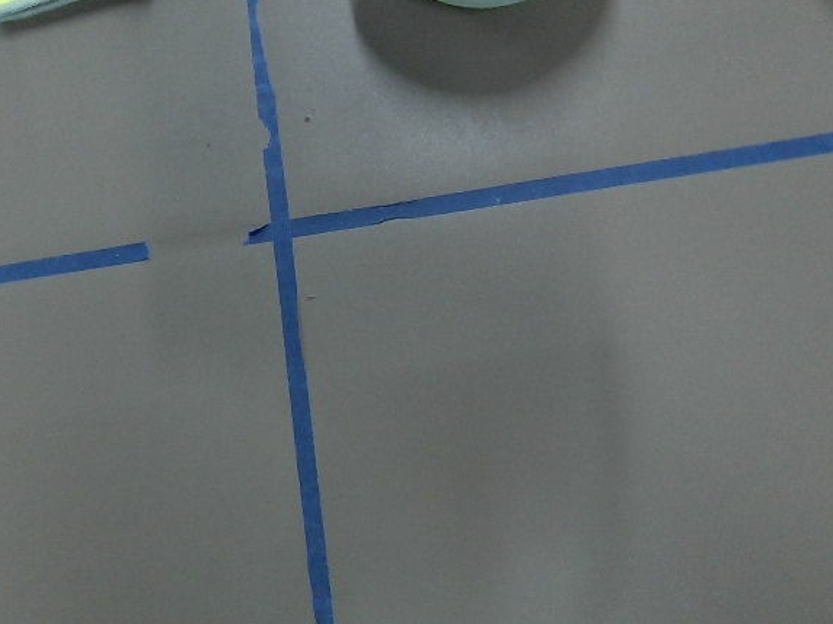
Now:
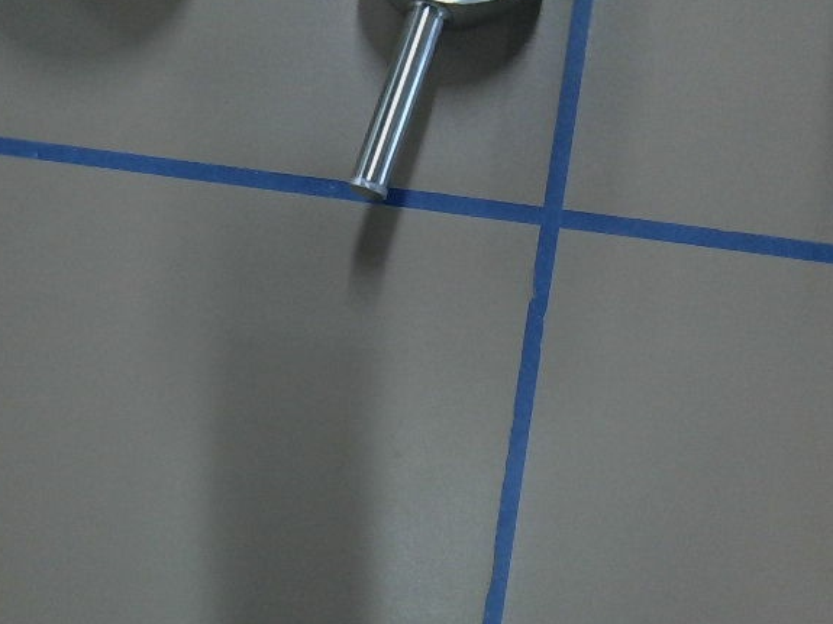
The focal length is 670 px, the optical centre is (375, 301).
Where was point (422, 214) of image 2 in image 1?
out of view
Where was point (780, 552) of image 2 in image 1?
out of view
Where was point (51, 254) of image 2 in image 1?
[546, 301]
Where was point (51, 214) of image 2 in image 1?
[533, 259]
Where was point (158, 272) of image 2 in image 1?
[677, 286]
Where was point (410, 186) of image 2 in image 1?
out of view
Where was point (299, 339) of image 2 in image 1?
out of view
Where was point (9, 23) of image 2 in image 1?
[423, 78]
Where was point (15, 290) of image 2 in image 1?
[517, 353]
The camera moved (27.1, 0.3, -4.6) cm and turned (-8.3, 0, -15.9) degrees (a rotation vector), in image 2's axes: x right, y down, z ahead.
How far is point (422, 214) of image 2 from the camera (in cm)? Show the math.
In image 1: out of view, so can't triangulate
Depth: about 36.1 cm
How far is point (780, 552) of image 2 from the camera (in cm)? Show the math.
In image 1: out of view, so can't triangulate
Depth: about 34.7 cm
